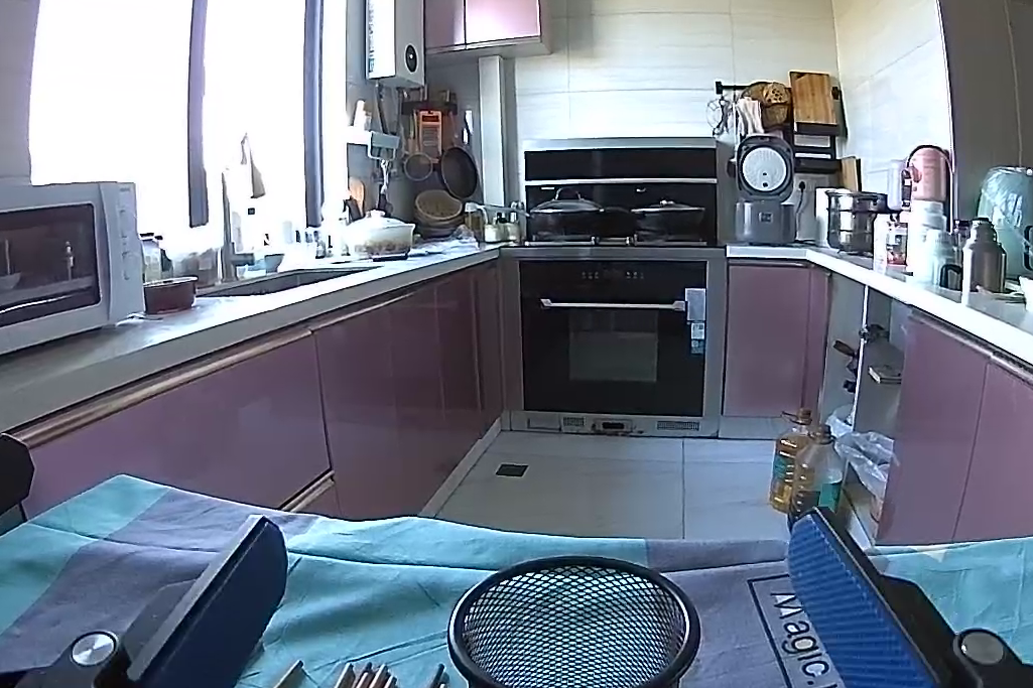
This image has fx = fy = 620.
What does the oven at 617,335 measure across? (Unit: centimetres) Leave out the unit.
88.1
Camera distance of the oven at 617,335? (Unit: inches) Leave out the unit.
99.0
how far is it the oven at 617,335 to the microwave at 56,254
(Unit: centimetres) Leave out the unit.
207.7
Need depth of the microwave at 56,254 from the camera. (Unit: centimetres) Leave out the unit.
73.3
